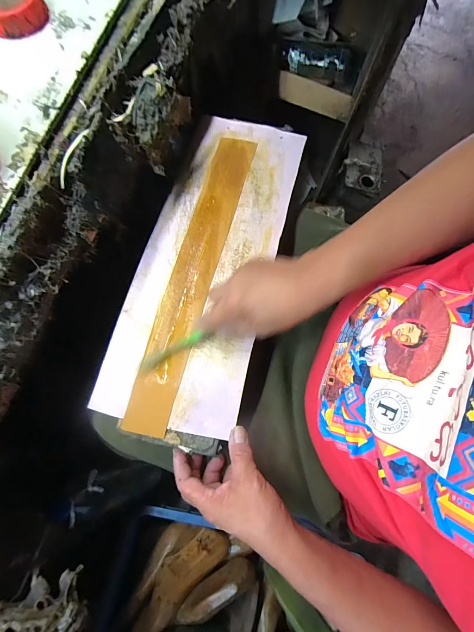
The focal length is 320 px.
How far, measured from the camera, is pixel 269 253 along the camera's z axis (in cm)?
44.0

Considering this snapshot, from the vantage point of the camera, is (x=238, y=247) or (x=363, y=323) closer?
(x=363, y=323)

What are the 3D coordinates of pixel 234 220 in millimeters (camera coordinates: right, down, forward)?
(-1, -126, 468)

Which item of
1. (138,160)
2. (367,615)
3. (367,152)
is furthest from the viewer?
(367,152)

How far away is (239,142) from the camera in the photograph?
1.712ft

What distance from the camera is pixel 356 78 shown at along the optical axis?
731 mm

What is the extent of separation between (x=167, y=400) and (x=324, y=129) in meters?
1.07

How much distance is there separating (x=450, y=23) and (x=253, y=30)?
1295 mm

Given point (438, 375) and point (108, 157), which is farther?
point (108, 157)

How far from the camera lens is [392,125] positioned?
3.948ft

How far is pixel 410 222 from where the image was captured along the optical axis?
11.93 inches

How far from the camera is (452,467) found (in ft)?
0.60

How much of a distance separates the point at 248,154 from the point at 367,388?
401 mm

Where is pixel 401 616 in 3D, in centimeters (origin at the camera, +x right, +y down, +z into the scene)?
(14.9, 27.3, 25.4)

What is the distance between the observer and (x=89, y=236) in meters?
0.38

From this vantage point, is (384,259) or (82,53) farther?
(82,53)

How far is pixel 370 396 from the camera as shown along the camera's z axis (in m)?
0.25

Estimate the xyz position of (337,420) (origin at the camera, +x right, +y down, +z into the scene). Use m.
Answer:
(0.095, 0.101, 0.288)

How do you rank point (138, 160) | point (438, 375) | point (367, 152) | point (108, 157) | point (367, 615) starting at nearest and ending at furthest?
point (438, 375) → point (367, 615) → point (108, 157) → point (138, 160) → point (367, 152)

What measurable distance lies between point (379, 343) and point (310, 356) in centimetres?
15.1

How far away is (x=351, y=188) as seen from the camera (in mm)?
889

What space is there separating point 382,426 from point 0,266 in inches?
13.94

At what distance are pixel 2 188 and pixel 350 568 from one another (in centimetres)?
48.6
